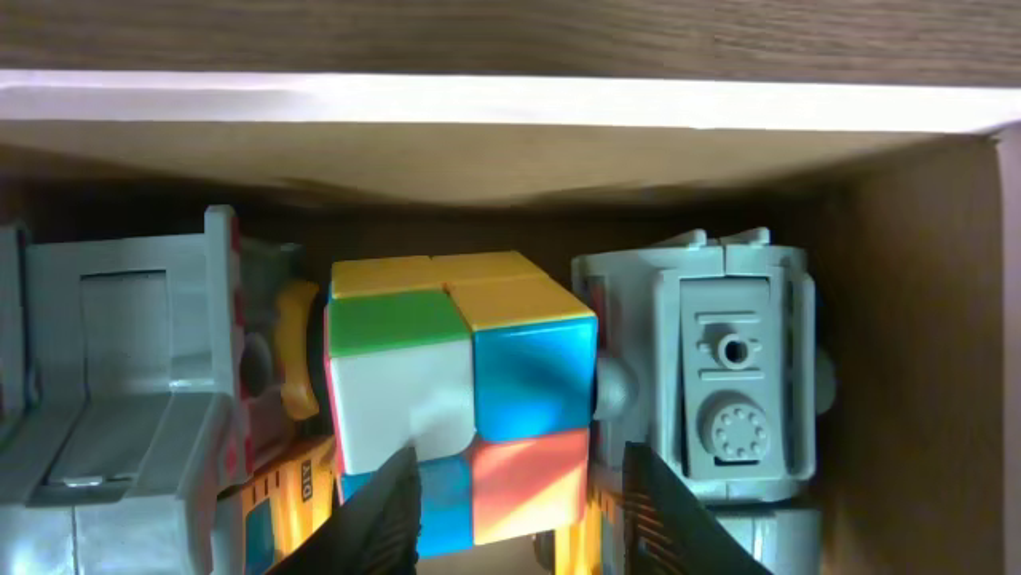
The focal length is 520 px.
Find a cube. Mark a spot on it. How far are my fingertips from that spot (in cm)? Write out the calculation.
Where the fingertips would meet: at (504, 476), depth ≈ 9.5 cm
Cube: at (530, 470), depth ≈ 10.8 cm
Forward = object depth - fingertip depth = 10.8 - 9.5 = 1.3 cm
Right of the fingertips ≈ 0.5 cm
Down from the fingertips ≈ 0.4 cm
Straight-line distance = √(forward² + right² + down²) = √(1.3² + 0.5² + 0.4²) = 1.4 cm
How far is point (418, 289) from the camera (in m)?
0.118
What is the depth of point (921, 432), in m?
0.088
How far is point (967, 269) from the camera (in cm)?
7.9
